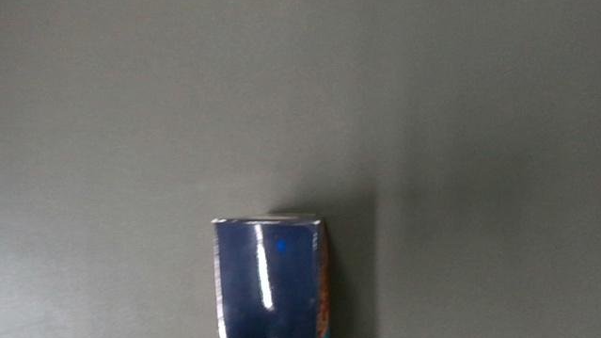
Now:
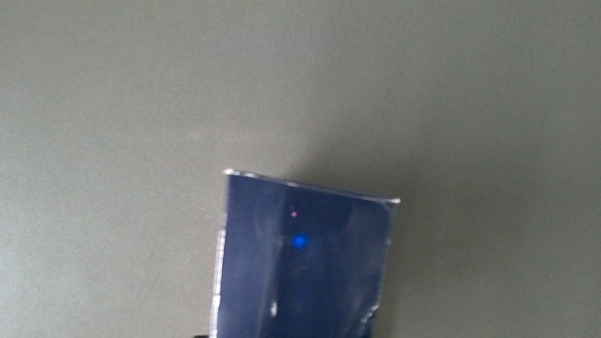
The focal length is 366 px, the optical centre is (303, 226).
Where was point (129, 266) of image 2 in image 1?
[167, 294]
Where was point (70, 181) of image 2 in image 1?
[115, 236]
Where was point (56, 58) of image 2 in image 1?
[95, 148]
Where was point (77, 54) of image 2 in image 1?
[108, 142]
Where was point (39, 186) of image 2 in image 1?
[93, 243]
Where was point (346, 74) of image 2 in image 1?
[308, 121]
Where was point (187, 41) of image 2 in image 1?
[186, 118]
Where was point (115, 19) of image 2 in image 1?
[132, 112]
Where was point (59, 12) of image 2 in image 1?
[93, 115]
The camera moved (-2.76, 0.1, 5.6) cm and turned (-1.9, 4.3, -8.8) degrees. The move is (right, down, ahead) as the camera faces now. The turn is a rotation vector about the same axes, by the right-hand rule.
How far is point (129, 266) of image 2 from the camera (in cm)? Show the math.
Match in image 1: (167, 294)
Lens distortion: small
Corrected for the turn = (167, 294) rotated by (1.9, -4.3, 8.8) degrees = (127, 259)
Disparity in y = 259 - 266 = -7 px, too small to triangulate
Depth ~ 21.6 cm
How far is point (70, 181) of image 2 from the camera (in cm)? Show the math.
Match in image 1: (115, 236)
Lens distortion: small
Corrected for the turn = (115, 236) rotated by (1.9, -4.3, 8.8) degrees = (80, 192)
Disparity in y = 192 - 181 = 11 px
Pixels from centre = 192 - 226 = -34 px
Depth = (focal length * move down - pixels from centre * move ahead) / disparity = (366 * 0.1 - (-34) * 5.6) / 11 = (36.6 - (-190.4)) / 11 = 227 / 11 = 20.6 cm
